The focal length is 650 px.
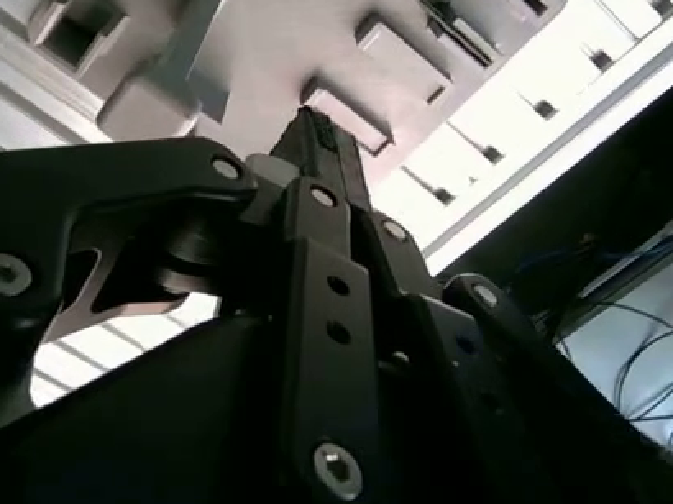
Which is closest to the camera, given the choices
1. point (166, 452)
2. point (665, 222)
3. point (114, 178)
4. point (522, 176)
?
point (166, 452)

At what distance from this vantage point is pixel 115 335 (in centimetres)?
48.3

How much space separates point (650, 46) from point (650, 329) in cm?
120.8

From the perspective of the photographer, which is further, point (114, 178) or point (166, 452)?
point (114, 178)

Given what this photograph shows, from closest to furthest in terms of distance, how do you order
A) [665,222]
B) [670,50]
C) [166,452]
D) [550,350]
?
1. [166,452]
2. [550,350]
3. [670,50]
4. [665,222]

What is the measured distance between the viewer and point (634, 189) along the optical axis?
1.33m

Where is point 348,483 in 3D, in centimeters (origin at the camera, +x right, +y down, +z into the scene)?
(0.1, 2.3, 6.8)

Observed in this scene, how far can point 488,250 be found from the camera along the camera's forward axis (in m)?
1.45

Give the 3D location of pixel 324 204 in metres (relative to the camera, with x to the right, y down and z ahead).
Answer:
(-0.002, -0.009, 0.122)

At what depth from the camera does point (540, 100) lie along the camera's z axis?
0.39 m

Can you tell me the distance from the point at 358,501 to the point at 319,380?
1.5cm

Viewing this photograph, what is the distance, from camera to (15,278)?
0.07 metres

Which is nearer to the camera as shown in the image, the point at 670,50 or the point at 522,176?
the point at 670,50

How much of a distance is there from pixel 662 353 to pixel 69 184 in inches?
62.60

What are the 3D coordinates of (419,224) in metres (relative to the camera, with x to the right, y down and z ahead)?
(0.053, -0.019, 0.433)

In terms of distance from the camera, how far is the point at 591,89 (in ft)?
1.25

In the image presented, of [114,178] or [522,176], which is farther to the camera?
[522,176]

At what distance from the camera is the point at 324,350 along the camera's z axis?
0.08 metres

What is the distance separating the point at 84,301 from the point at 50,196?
1.9 cm

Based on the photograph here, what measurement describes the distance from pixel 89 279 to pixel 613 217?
1.37 meters

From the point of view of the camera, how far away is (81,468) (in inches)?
2.42

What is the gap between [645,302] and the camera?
1.40 m

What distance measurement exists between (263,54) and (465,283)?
26.0cm
